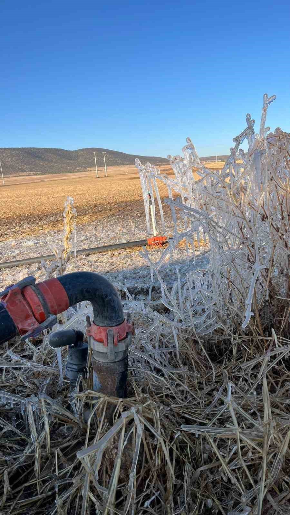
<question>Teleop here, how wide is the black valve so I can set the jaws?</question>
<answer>0.1 metres</answer>
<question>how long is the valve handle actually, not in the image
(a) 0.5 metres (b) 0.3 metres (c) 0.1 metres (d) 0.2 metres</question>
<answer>(c) 0.1 metres</answer>
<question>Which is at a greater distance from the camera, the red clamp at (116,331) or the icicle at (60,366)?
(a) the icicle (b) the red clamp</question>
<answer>(a) the icicle</answer>
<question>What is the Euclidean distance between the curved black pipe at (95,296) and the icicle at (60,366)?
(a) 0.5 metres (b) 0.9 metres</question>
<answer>(a) 0.5 metres</answer>
